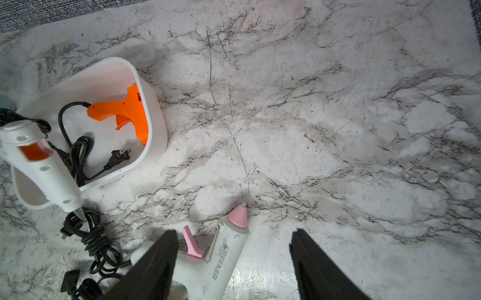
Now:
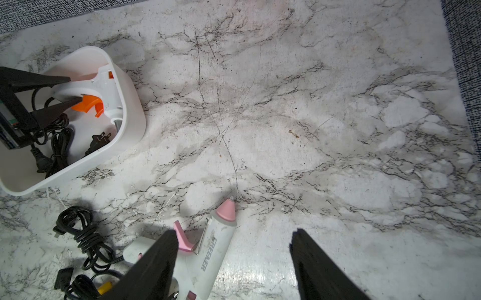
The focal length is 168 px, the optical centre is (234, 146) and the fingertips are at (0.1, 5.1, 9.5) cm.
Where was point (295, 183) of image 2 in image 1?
[310, 189]
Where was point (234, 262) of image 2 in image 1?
[245, 270]
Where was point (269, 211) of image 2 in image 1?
[282, 218]
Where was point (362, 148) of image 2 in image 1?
[382, 155]
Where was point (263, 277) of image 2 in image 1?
[276, 287]
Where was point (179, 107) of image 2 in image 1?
[190, 108]
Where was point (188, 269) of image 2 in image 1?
[198, 277]
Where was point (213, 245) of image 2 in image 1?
[224, 253]
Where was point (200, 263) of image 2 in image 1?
[211, 271]
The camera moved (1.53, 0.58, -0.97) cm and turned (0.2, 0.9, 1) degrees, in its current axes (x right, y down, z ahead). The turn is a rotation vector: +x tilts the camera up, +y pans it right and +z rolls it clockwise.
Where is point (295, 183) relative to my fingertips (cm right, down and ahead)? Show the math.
In image 1: (310, 189)
Lens distortion: small
Corrected for the turn = (310, 189) rotated by (-0.2, -0.9, -1) degrees = (308, 188)
Disparity in x = 308 − 295 = 13 px
Pixels from centre = 308 − 234 = 74 px
Depth = (focal length × move right − pixels from centre × move ahead) ÷ disparity = (168 × 1.53 − 74 × (-0.97)) ÷ 13 = (257.04 − (-71.78)) ÷ 13 = 328.82 ÷ 13 = 25.3 cm
Right of the camera ≈ 9.2 cm
Down from the camera ≈ 5.2 cm
From the fingertips = (right, down, depth) − fingertips = (9.2, 5.2, 25.3) − (0.1, 5.1, 9.5) = (9.1, 0.1, 15.8) cm
Would the fingertips close on that exact spot? no
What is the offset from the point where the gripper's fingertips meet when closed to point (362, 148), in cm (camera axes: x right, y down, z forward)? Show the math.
In image 1: (382, 155)
Lens distortion: small
Corrected for the turn = (382, 155) rotated by (-0.2, -0.9, -1) degrees = (378, 153)
Disparity in x = 378 − 362 = 16 px
Pixels from centre = 378 − 234 = 144 px
Depth = (focal length × move right − pixels from centre × move ahead) ÷ disparity = (168 × 1.53 − 144 × (-0.97)) ÷ 16 = (257.04 − (-139.68)) ÷ 16 = 396.72 ÷ 16 = 24.8 cm
Right of the camera = (x − centre x) × depth ÷ focal length = (362 − 234) × 24.8 ÷ 168 = 18.9 cm
Down from the camera = (y − centre y) × depth ÷ focal length = (148 − 146) × 24.8 ÷ 168 = 0.3 cm
From the fingertips = (right, down, depth) − fingertips = (18.9, 0.3, 24.8) − (0.1, 5.1, 9.5) = (18.8, -4.8, 15.3) cm
Would the fingertips close on that exact spot? no
